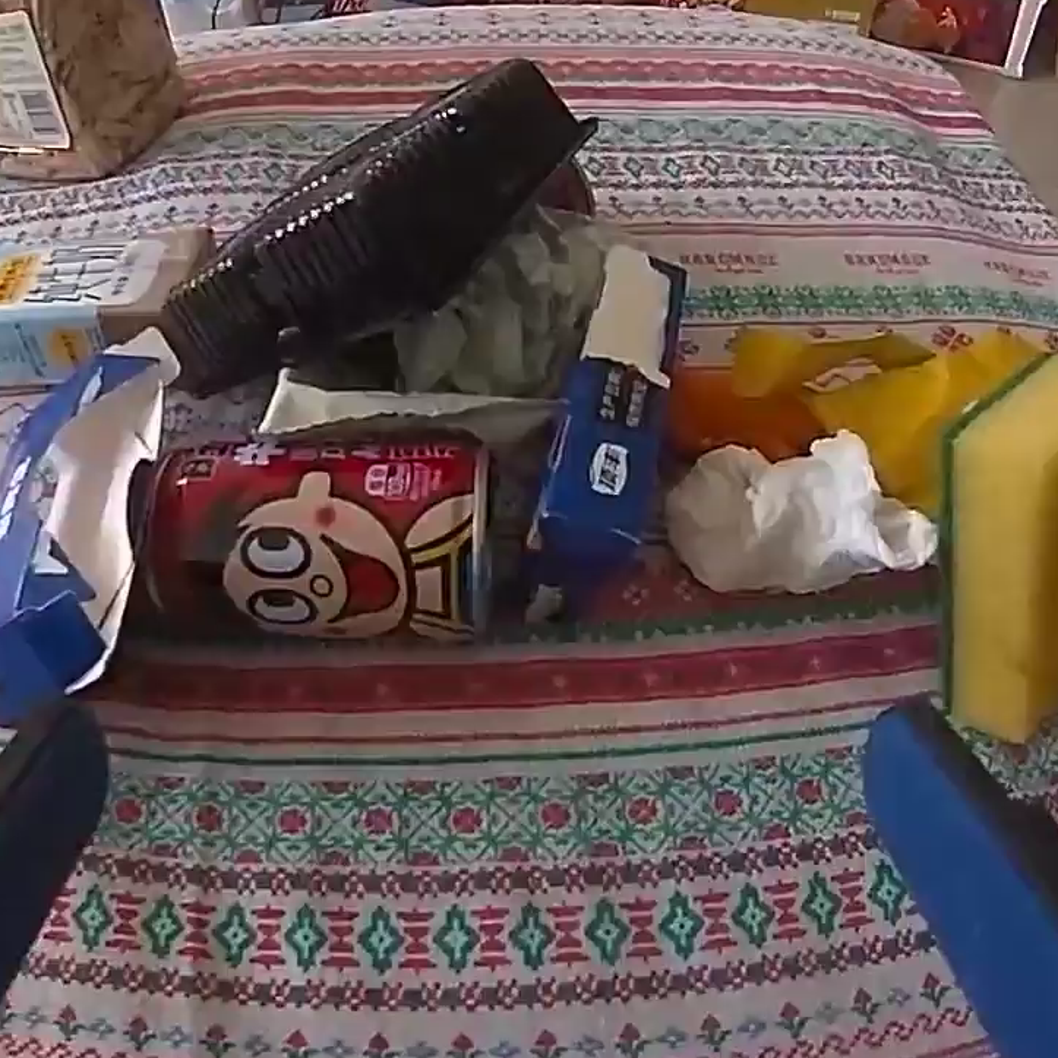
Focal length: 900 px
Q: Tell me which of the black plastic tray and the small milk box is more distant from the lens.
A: The small milk box.
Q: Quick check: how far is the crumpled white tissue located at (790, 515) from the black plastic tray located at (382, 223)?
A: 12.0 cm.
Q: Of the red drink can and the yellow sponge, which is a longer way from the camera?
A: The red drink can.
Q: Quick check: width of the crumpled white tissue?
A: 3.5 cm.
